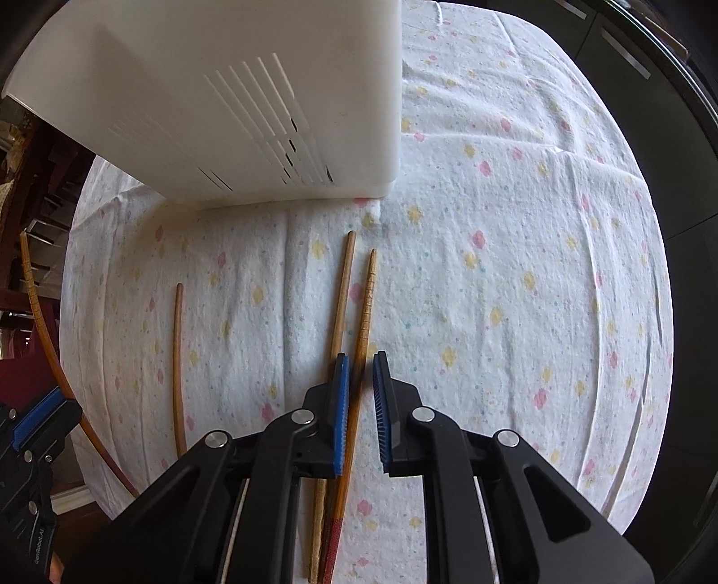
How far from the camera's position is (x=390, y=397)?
0.296ft

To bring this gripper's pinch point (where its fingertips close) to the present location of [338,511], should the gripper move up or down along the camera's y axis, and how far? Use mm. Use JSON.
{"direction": "down", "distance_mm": 81}

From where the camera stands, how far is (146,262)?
159 millimetres

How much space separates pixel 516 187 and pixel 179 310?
0.711ft

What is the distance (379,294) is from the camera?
135mm

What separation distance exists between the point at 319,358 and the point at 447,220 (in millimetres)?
96

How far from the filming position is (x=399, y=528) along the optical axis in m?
0.12

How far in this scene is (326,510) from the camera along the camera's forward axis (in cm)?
12.1

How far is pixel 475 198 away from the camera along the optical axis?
0.13 meters

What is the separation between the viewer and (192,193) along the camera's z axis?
13.0 centimetres

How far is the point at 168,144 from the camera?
0.08 m

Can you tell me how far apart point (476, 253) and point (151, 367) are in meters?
0.22

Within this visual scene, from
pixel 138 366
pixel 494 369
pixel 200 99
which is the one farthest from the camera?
pixel 138 366

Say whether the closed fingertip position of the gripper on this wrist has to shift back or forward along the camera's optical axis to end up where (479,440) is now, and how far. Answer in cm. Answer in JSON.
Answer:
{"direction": "back", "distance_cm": 5.8}

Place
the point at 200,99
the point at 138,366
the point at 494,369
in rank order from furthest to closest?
the point at 138,366 > the point at 494,369 > the point at 200,99

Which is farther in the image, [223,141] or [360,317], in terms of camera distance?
[360,317]

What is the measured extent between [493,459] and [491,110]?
196 mm

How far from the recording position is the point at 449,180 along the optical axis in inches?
5.36

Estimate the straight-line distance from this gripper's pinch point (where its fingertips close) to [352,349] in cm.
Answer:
1.2

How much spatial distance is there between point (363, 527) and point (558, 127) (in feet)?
0.97

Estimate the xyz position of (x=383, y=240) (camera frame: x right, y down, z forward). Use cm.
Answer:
(1.3, -2.9, 13.8)

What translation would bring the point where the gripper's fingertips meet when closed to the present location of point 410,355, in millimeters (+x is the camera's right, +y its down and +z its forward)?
(25, -8, 0)

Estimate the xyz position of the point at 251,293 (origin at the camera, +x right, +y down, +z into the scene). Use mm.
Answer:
(-58, -2, 144)

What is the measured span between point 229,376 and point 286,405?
3.7 cm

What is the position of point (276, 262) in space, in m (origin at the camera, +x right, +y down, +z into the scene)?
(-0.043, -0.018, 0.144)

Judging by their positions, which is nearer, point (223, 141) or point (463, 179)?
point (223, 141)

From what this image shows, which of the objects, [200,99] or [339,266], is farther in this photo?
[339,266]
